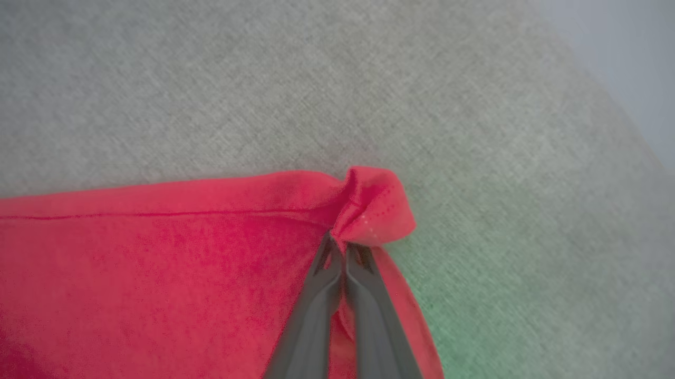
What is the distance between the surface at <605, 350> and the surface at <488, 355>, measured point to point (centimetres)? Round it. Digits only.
6
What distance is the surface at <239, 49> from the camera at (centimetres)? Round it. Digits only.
11
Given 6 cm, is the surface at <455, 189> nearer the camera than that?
No
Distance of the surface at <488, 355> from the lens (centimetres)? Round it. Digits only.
11
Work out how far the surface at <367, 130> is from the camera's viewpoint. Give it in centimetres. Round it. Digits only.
11
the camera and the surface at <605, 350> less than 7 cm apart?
No
